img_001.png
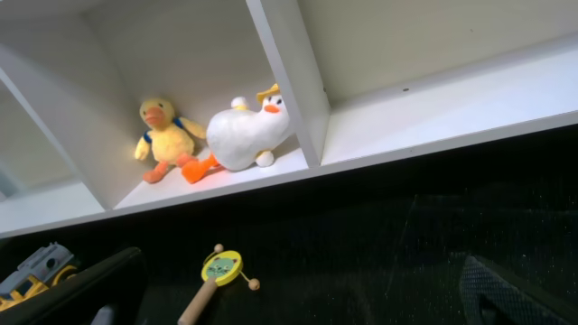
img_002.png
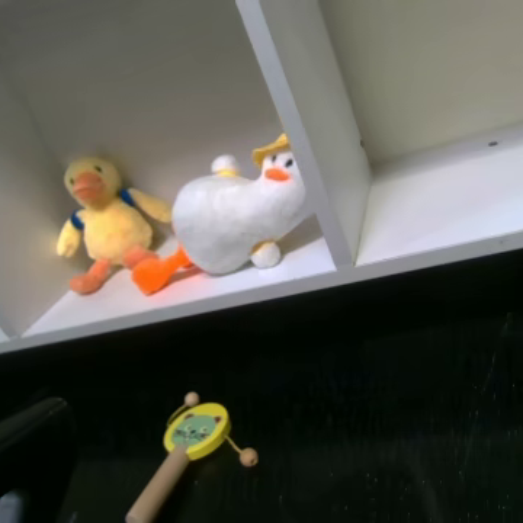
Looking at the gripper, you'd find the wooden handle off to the left in this shot.
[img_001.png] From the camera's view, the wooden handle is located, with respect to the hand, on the left.
